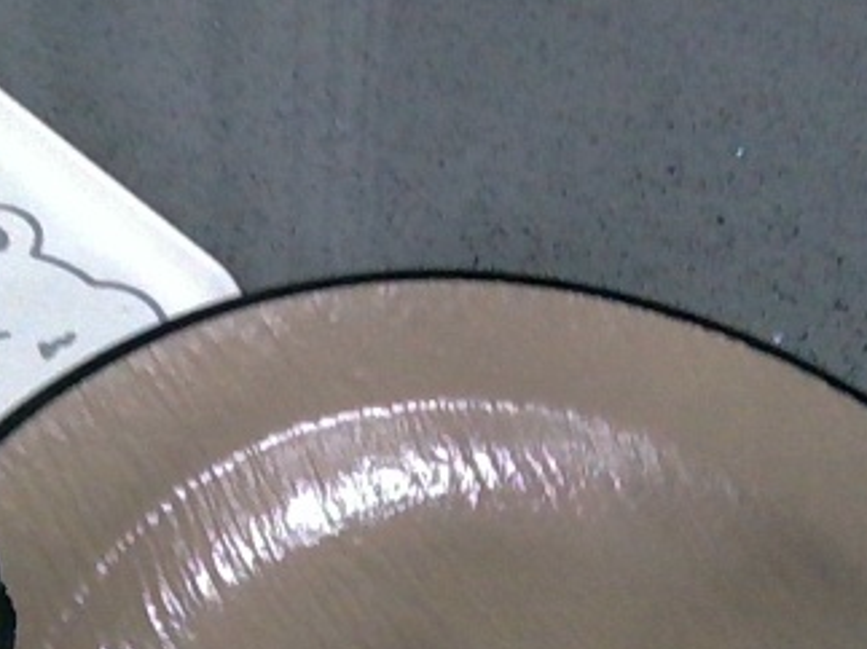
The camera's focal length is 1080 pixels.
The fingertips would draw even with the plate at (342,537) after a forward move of 3.5 in.
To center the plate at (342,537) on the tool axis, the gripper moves 0.4 in left and 2.5 in down.
